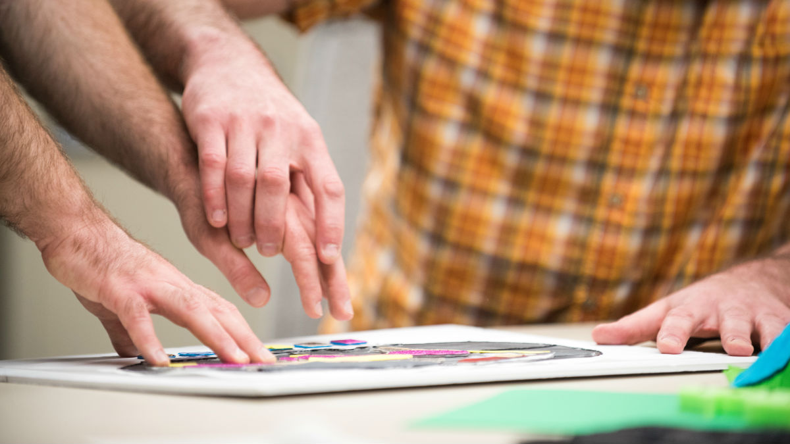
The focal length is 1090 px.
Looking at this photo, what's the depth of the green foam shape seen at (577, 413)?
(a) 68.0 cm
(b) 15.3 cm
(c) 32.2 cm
(a)

